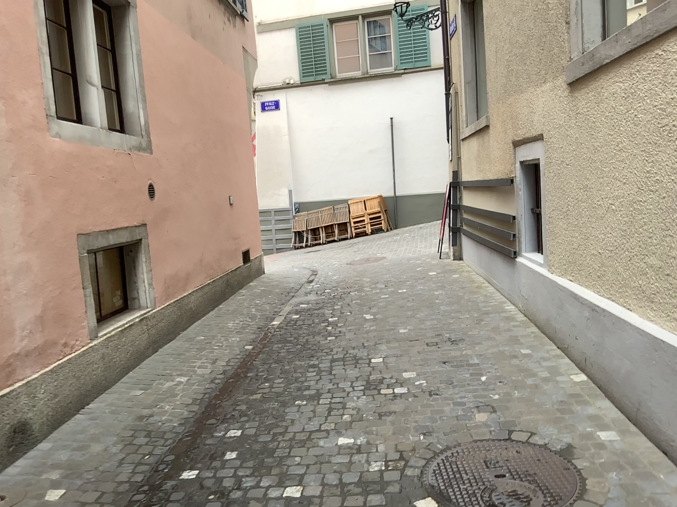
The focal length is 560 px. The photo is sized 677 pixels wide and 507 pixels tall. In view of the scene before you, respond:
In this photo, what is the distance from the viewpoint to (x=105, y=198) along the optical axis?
4.38m

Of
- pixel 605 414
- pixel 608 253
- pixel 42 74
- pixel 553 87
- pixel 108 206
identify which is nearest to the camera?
pixel 605 414

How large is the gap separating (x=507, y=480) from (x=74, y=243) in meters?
3.10

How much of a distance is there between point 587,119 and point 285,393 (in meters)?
2.74

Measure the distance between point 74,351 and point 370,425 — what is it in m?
2.08

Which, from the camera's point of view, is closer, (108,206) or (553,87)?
(553,87)

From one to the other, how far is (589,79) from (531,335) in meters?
2.17

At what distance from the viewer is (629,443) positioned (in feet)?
9.30

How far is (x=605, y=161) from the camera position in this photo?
3314mm

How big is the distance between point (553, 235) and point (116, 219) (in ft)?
11.3

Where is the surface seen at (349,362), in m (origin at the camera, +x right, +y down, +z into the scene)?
(0.13, 0.89, 4.61)

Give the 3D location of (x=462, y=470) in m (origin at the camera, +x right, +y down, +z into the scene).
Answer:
(0.64, 1.06, 2.76)

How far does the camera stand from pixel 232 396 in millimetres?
4102

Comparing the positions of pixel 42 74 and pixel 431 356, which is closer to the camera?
pixel 42 74

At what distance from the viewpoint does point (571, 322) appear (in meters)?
3.93

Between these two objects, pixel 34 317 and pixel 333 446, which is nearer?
pixel 333 446

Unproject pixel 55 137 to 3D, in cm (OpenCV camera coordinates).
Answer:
(-187, -79, 380)

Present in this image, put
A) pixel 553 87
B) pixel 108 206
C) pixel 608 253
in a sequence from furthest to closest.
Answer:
pixel 108 206 > pixel 553 87 > pixel 608 253

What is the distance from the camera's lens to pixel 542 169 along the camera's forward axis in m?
4.57

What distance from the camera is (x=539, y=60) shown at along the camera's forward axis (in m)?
4.37

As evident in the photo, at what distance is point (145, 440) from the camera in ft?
11.3

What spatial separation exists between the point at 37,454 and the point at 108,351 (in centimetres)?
113

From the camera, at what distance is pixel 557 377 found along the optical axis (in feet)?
12.3
